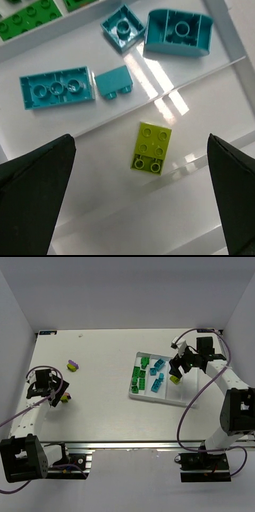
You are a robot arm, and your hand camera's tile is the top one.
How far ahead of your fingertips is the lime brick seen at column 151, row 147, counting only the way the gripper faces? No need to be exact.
The lime brick seen at column 151, row 147: 5 centimetres.

